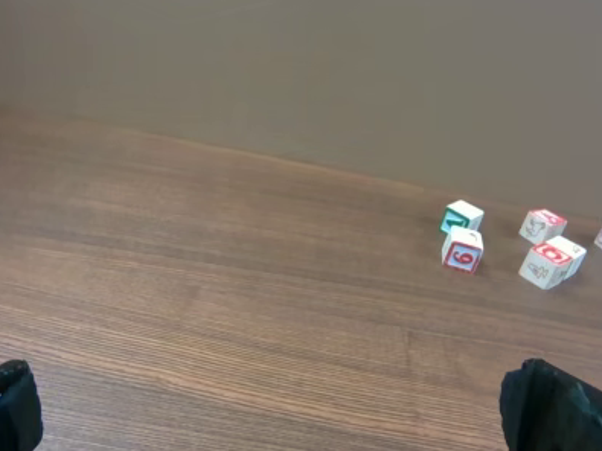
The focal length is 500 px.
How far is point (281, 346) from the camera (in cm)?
34.9
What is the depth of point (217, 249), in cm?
44.0
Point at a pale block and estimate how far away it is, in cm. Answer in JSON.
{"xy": [462, 250], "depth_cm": 46.4}
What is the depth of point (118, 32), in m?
0.58
